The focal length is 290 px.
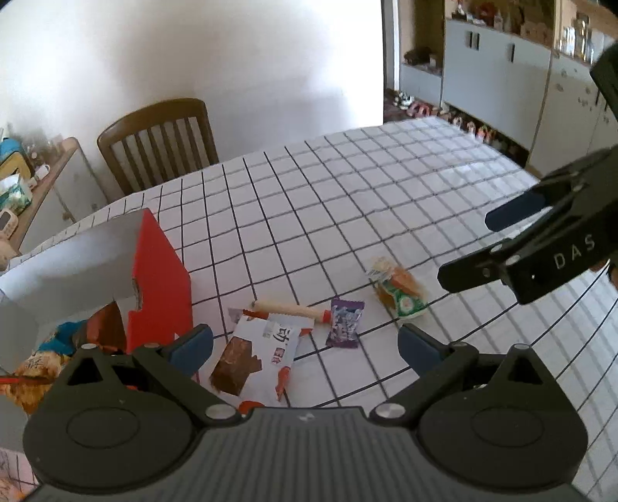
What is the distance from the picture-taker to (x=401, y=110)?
2.330 meters

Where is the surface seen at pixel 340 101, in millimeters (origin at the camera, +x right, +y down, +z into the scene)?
(148, -654, 1086)

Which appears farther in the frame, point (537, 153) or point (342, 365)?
point (537, 153)

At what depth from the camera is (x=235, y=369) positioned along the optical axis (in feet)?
0.674

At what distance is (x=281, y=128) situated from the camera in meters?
1.090

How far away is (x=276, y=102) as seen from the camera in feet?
3.278

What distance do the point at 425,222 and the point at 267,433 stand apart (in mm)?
326

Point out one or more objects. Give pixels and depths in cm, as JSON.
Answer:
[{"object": "sausage stick", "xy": [290, 309], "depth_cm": 26.1}, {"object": "red box", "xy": [162, 278], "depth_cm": 22.6}, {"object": "green-and-orange packet", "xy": [398, 294], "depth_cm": 23.3}, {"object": "purple candy", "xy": [344, 323], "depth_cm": 24.1}, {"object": "wooden chair", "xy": [158, 143], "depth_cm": 90.0}]

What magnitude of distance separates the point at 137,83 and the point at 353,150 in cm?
83.2

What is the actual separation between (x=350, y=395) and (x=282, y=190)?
0.928ft

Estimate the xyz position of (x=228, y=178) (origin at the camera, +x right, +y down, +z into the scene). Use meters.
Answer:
(-0.123, -0.125, 0.436)

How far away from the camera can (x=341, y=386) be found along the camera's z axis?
0.219 metres

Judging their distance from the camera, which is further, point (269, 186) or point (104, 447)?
point (269, 186)

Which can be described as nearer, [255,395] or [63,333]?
[255,395]

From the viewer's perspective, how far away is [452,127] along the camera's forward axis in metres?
0.503

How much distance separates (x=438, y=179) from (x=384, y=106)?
8.091ft

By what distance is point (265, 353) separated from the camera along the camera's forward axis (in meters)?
0.214

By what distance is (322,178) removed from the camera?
0.408 m
